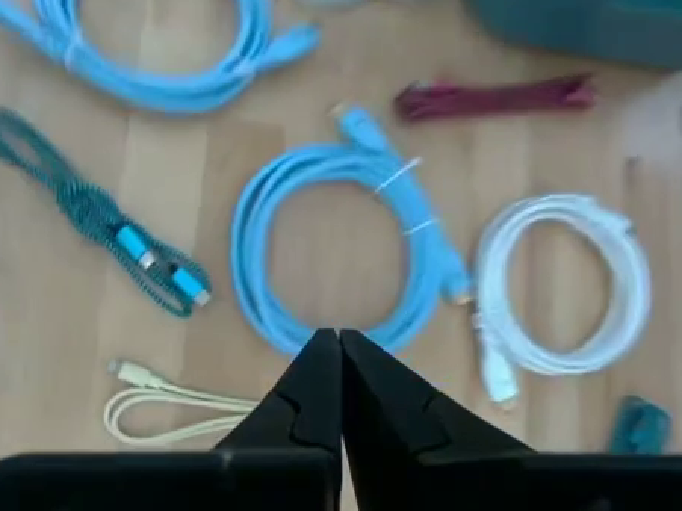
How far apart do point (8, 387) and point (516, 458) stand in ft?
0.90

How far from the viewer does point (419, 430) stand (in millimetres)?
64

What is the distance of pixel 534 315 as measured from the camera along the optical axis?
1.193 ft

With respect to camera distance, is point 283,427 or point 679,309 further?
point 679,309

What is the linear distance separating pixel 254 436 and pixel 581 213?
373 mm

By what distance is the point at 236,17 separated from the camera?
31.3 centimetres

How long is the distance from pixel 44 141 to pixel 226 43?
5.00 inches

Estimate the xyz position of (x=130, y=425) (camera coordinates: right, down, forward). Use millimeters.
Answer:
(-115, 93, 254)

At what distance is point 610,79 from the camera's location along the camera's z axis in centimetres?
42.5

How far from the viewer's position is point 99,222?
24.9 cm

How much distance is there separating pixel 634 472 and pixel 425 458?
0.03 m

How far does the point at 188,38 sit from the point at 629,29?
30.5 cm

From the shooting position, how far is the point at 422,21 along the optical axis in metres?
0.36

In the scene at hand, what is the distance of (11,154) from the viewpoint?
248 mm

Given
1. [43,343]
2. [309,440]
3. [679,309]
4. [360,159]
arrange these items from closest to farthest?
[309,440], [43,343], [360,159], [679,309]

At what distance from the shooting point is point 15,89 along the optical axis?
0.26 metres

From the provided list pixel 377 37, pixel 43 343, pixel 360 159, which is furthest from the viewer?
pixel 377 37

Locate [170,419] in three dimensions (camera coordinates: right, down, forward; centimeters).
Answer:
(-9.5, 9.1, 26.2)

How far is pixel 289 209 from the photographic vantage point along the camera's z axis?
307mm

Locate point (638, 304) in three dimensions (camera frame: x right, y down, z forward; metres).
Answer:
(0.213, 0.036, 0.374)

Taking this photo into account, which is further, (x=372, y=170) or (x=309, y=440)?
(x=372, y=170)

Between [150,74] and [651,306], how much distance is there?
40.3 cm
